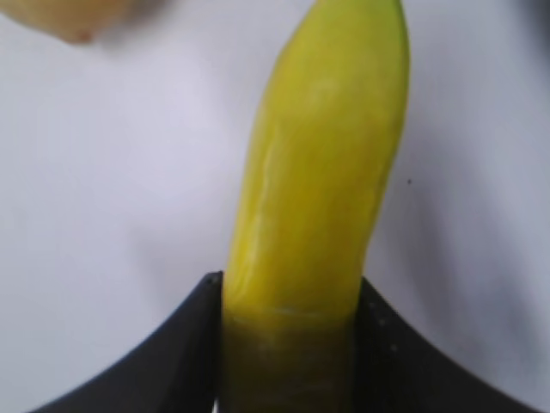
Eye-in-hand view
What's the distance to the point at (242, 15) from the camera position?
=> The camera depth at the point at (242, 15) is 13.6 centimetres.
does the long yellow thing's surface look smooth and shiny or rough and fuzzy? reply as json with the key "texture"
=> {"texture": "smooth and shiny"}
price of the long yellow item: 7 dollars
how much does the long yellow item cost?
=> it costs 7 dollars.
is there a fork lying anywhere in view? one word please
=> no
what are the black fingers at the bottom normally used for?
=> gripping and picking things up
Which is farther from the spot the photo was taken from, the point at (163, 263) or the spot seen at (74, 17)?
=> Measured from the camera, the farther of the point at (163, 263) and the spot seen at (74, 17) is the point at (163, 263).
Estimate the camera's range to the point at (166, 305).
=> Measured from the camera, the point at (166, 305) is 16.7 centimetres away.
